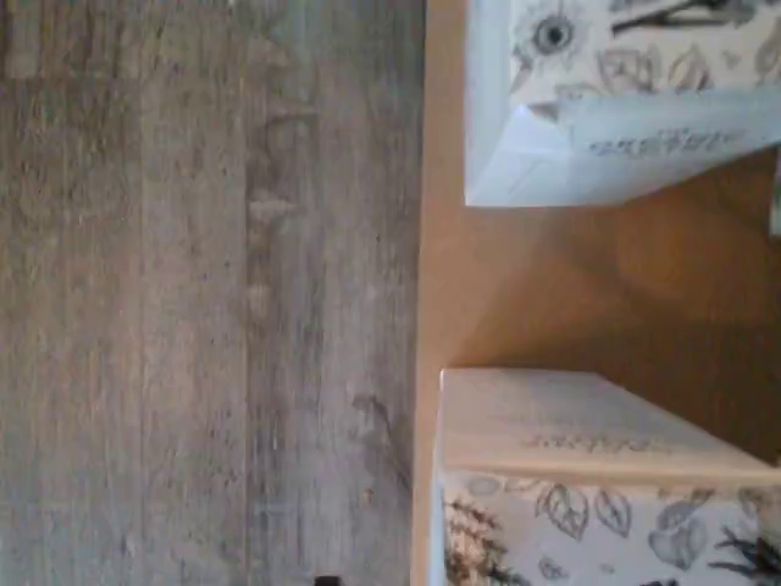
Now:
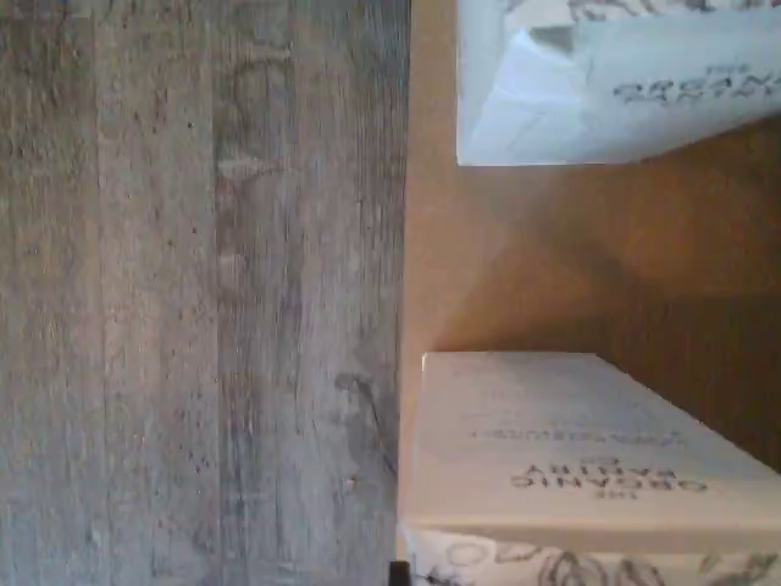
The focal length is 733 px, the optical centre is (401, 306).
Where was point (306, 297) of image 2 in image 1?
[327, 324]
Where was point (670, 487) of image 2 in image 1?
[643, 450]
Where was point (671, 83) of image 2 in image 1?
[634, 141]
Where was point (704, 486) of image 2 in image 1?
[670, 450]
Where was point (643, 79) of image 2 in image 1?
[612, 138]
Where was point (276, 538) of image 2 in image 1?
[297, 549]
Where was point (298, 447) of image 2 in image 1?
[318, 463]
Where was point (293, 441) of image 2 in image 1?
[314, 457]
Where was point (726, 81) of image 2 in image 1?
[674, 139]
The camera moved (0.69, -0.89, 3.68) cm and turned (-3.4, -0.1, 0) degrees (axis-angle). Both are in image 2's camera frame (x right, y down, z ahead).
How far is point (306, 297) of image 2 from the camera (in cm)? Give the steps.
Same point in image 1: (327, 324)
Lens distortion: small
Corrected for the turn = (327, 324) rotated by (3.4, 0.1, 0) degrees = (328, 280)
Shift in x = 328 − 306 = 22 px
Pixels from centre = 328 − 401 = -73 px
Depth = (focal length × move right − pixels from centre × move ahead) / shift = (733 × 0.69 − (-73) × 3.68) / 22 = (505.77 − (-268.64)) / 22 = 774.41 / 22 = 35.2 cm
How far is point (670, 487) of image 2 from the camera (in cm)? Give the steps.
Same point in image 1: (643, 450)
Lens distortion: small
Corrected for the turn = (643, 450) rotated by (3.4, 0.1, 0) degrees = (642, 405)
Shift in y = 405 − 487 = -82 px
Pixels from centre = 405 − 306 = 99 px
Depth = (focal length × move down − pixels from centre × move ahead) / shift = (733 × (-0.89) − 99 × 3.68) / (-82) = (-652.37 − 364.32) / (-82) = -1016.69 / (-82) = 12.4 cm
